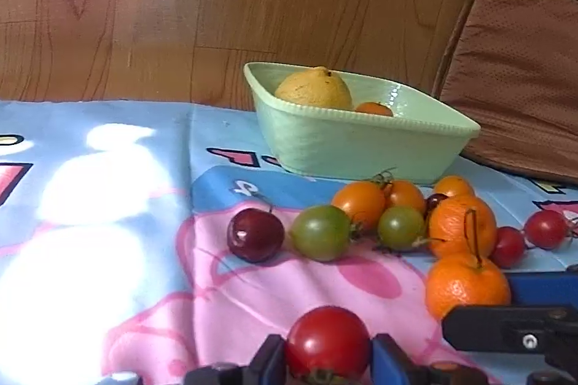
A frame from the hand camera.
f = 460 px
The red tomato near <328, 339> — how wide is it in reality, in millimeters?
27mm
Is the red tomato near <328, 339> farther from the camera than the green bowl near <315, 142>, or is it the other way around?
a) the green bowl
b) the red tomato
a) the green bowl
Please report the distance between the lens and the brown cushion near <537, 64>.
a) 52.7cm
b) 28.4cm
a) 52.7cm
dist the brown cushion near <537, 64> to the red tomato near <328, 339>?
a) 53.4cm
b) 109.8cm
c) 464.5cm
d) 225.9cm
a) 53.4cm
